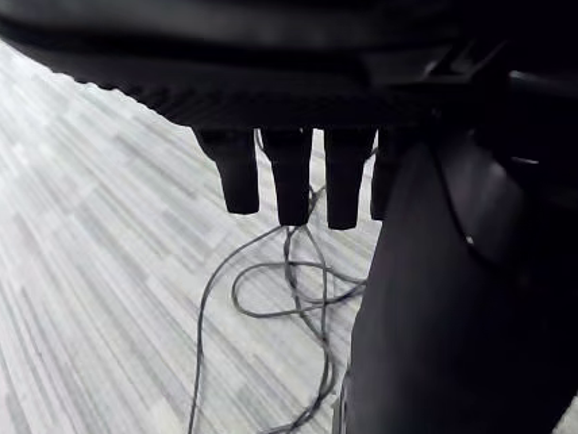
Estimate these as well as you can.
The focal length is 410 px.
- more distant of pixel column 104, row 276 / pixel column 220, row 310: Pixel column 104, row 276.
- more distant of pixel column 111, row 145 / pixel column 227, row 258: Pixel column 111, row 145.
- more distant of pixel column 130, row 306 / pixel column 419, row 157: Pixel column 130, row 306.
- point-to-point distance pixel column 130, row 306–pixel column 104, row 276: 12.9 cm.
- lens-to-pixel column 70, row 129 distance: 138.0 cm.
